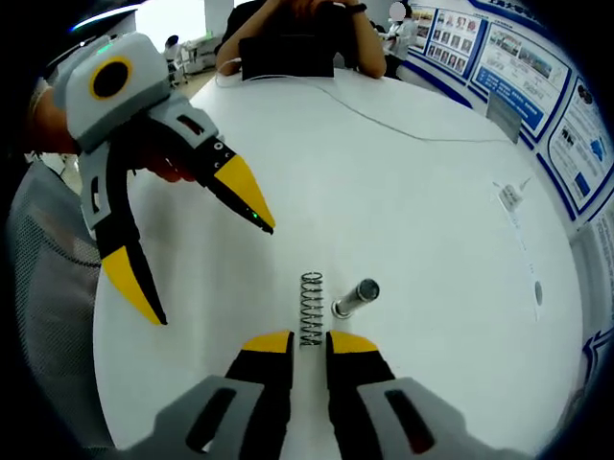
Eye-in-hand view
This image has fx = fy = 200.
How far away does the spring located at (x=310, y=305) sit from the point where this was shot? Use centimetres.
14.0 cm, roughly.
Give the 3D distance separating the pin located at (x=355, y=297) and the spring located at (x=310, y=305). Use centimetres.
Close to 5.4 cm.
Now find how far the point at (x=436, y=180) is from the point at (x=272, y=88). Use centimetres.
~34.9 cm
